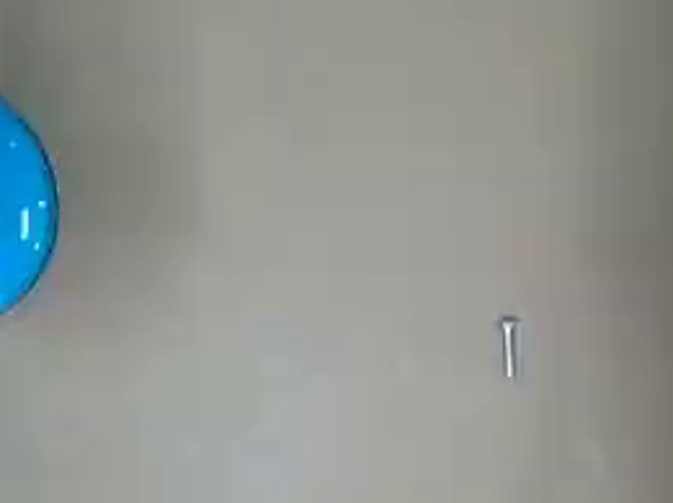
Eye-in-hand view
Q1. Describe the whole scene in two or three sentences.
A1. A plain greyish surface fills most of the view. A shiny, rounded blue object is partly visible at the left edge, and a small silver screw or bolt lies toward the lower right.

Q2. How much distance separates the camera from pixel [9, 279]? In centimeters, please. Roughly is fine.
A2. 61 cm

Q3. Find the real distance, not the image one, between pixel [9, 279] and pixel [550, 491]. In centimeters, please. Roughly is fine.
A3. 33 cm

Q4. What's the distance to the long screw near [509, 344] from the camera position? In centimeters, please. Roughly is fine.
A4. 57 cm

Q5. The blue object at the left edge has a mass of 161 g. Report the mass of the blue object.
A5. The blue object has a mass of 161 g.

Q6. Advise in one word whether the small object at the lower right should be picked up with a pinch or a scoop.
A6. Pinch

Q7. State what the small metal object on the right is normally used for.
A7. Fastening parts together

